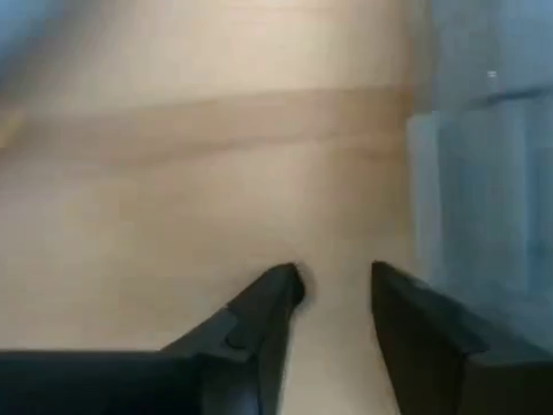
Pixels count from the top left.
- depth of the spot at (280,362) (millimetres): 81
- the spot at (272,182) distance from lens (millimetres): 104
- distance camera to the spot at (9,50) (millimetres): 85
